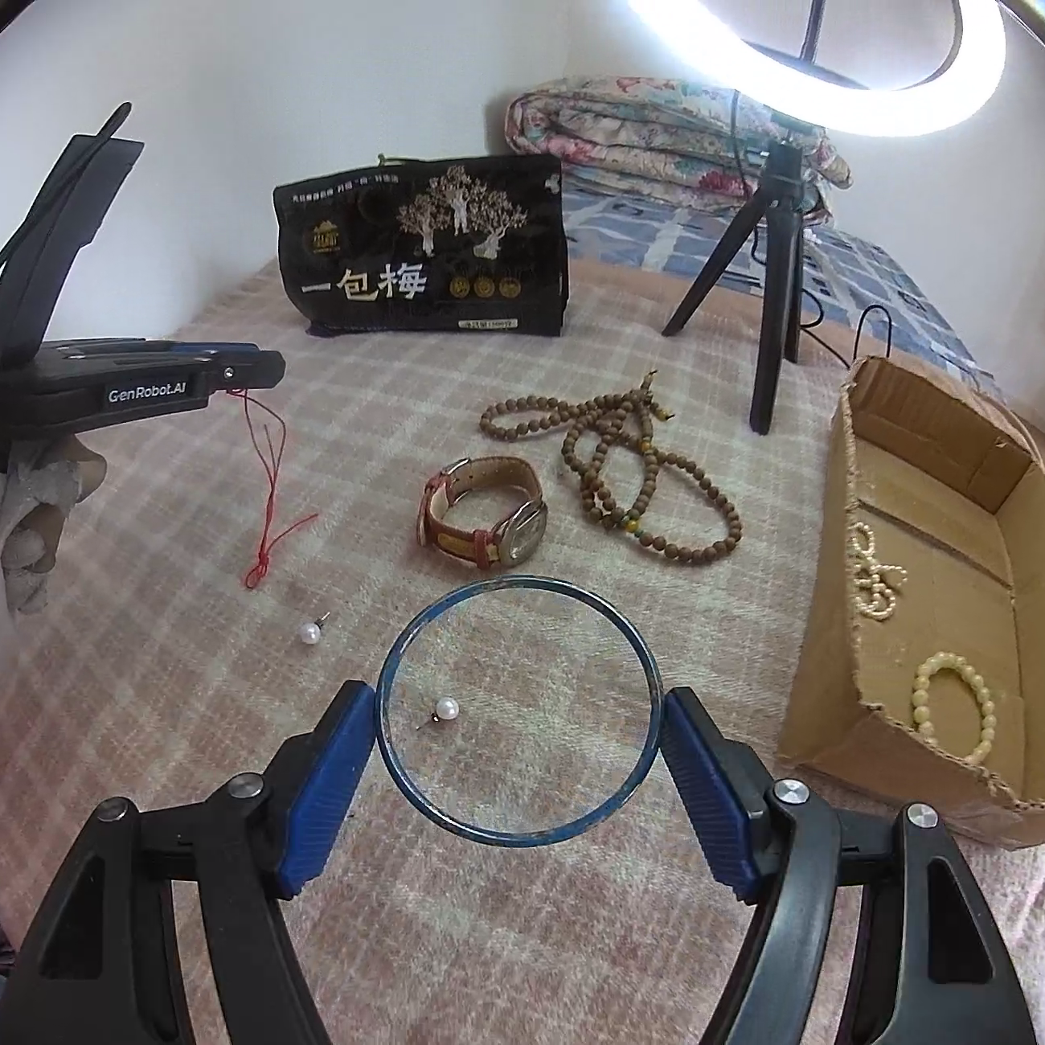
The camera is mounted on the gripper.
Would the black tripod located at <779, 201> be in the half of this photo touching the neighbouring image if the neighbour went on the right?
Yes.

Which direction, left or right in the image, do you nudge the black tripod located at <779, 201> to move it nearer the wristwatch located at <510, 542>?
Left.

